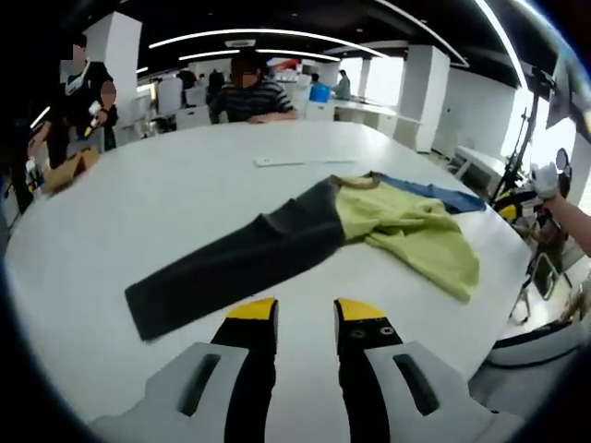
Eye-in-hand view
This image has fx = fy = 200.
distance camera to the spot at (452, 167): 75.2 inches
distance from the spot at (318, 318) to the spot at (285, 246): 3.9 inches
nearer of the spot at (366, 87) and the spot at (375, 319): The spot at (375, 319)
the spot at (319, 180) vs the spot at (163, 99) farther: The spot at (163, 99)
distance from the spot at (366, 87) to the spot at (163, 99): 211.3 inches
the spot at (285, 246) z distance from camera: 9.9 inches
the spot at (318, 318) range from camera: 7.6 inches
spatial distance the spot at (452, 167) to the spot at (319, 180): 96.2 inches
